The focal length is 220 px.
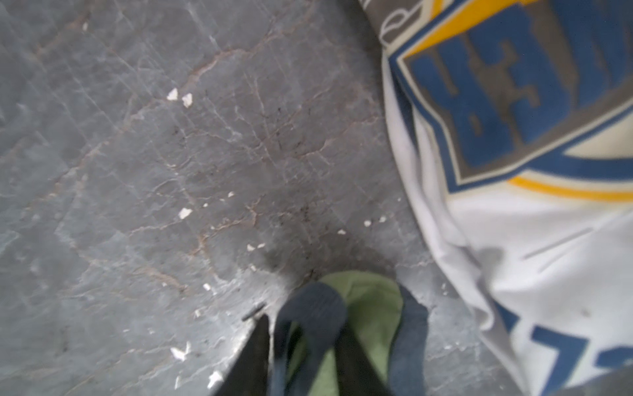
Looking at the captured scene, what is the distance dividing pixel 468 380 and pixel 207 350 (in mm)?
142

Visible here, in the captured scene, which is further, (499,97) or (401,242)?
(401,242)

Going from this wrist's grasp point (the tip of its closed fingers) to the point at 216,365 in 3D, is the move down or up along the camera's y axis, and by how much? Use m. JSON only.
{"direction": "down", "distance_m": 0.037}

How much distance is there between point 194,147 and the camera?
10.7cm

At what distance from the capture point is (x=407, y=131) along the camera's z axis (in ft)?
0.312

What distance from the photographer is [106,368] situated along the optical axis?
0.412ft

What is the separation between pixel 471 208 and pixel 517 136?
2.4 cm

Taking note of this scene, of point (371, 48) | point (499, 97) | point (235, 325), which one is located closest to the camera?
point (499, 97)

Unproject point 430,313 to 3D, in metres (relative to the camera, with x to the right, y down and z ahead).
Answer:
(0.065, 0.056, 0.114)

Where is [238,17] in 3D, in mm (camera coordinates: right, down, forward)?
(-29, -73, 97)

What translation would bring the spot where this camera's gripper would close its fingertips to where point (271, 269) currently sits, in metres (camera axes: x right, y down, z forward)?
(-0.016, -0.016, 0.019)

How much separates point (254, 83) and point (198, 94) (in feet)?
0.087

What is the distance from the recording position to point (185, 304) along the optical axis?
118mm

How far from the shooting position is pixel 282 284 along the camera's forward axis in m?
0.115

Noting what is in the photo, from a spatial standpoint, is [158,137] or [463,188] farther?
[158,137]

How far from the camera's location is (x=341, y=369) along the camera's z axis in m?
0.062

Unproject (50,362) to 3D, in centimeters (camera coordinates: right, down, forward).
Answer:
(-14.6, 8.9, 12.6)

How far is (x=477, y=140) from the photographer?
0.072m

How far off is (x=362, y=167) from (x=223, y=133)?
2.66 inches

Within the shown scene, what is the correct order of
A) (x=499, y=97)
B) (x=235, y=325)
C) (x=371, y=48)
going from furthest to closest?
(x=235, y=325) → (x=371, y=48) → (x=499, y=97)

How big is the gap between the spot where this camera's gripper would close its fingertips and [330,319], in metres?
0.022

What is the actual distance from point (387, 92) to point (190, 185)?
10.0 cm

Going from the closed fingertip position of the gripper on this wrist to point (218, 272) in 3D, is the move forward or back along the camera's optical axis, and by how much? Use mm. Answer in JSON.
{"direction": "forward", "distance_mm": 21}

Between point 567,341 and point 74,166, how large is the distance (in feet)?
0.692

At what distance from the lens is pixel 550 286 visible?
0.071 m

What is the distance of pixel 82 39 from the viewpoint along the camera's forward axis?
4.00 inches
